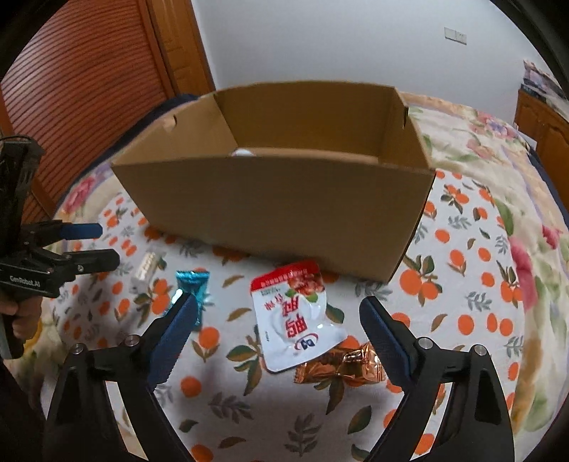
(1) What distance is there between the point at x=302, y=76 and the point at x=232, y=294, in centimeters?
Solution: Approximately 175 centimeters.
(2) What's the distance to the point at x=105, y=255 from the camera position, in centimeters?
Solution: Around 14 centimeters.
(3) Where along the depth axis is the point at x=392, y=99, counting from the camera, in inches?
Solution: It's roughly 9 inches from the lens.
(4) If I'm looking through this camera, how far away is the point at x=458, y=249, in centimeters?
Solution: Estimated at 19 centimeters.
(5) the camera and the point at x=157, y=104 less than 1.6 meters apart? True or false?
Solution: True
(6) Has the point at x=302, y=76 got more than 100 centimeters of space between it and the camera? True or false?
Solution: True
